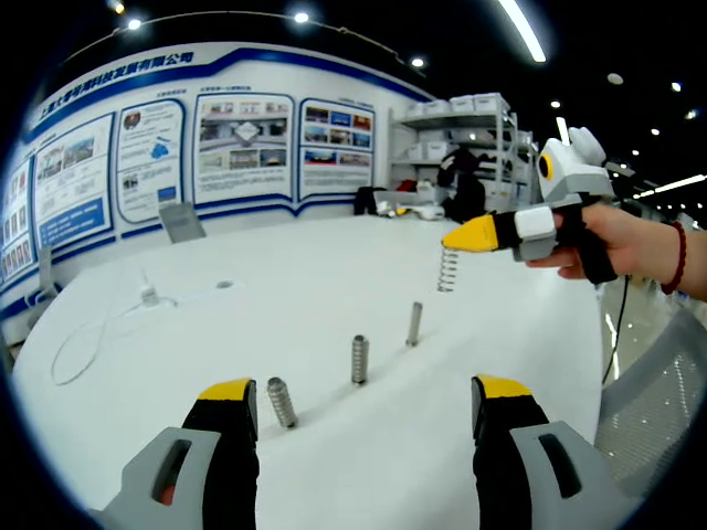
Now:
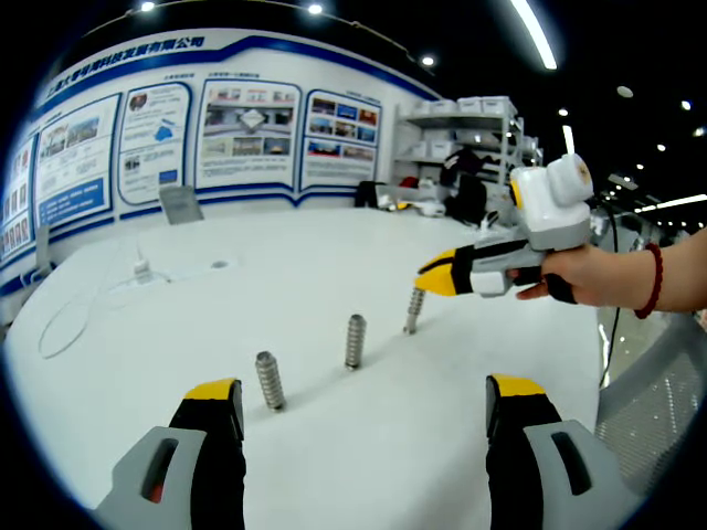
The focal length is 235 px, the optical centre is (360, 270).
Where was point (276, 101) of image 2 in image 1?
[269, 112]
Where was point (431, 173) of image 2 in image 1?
[428, 175]
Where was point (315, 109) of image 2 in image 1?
[309, 118]
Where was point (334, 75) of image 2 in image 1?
[325, 83]
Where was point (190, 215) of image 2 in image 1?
[192, 232]
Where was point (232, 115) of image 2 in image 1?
[227, 129]
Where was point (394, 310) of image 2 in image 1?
[396, 324]
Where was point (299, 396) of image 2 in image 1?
[310, 414]
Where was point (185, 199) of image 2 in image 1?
[185, 215]
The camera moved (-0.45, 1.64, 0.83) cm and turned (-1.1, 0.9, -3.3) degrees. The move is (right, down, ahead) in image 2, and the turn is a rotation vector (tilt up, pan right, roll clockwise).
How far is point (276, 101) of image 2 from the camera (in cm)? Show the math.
Same point in image 1: (269, 112)
Lens distortion: too large to triangulate
Estimated depth: about 164.3 cm
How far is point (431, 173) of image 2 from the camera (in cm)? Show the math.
Same point in image 1: (428, 175)
Lens distortion: too large to triangulate
Estimated depth: about 282.0 cm
